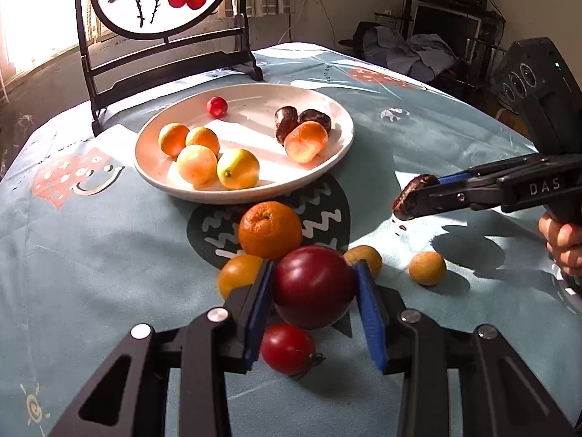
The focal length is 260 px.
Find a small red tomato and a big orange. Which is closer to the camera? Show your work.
Small red tomato: at (217, 107), depth ≈ 33.7 cm
Big orange: at (269, 233), depth ≈ 17.1 cm
Comparison: 17.1 < 33.7
Answer: big orange
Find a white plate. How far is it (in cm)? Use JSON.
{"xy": [247, 127], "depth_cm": 32.8}
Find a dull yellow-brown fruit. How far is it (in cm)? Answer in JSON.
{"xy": [428, 266], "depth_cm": 16.8}
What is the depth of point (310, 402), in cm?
11.7
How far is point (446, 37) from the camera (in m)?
1.17
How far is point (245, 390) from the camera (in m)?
0.12
